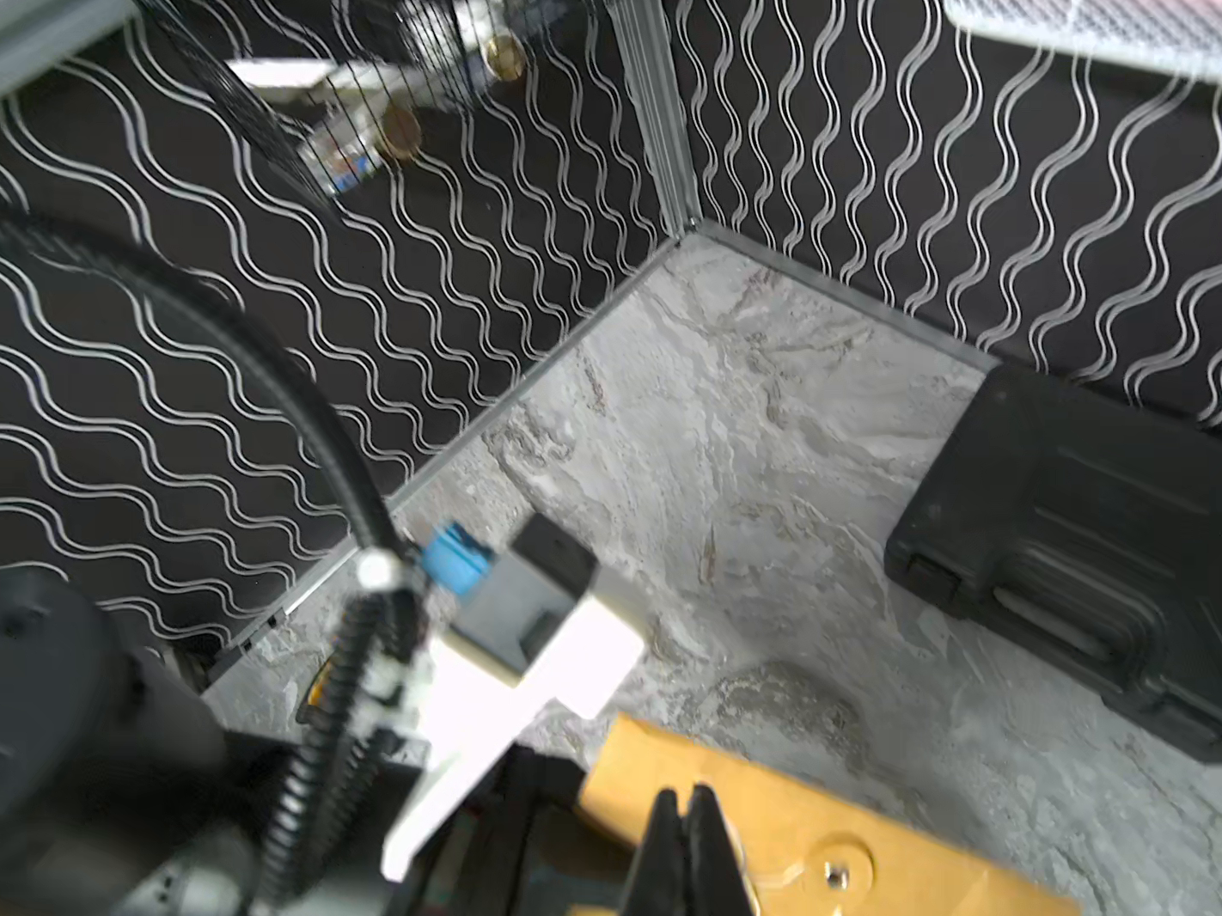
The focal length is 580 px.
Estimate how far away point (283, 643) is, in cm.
55.4
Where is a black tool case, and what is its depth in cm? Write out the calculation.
Position in the image: (1101, 532)
Edge pixels: (1066, 670), (1203, 434)
Size in pixels = sqrt((1203 - 1066)**2 + (670 - 434)**2) = 273 px
True size ~ 18.8 cm
Depth = focal length * true size / size in pixels = 580 * 18.8 / 273 = 39.9 cm
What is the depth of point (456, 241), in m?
0.581
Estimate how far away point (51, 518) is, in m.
0.452
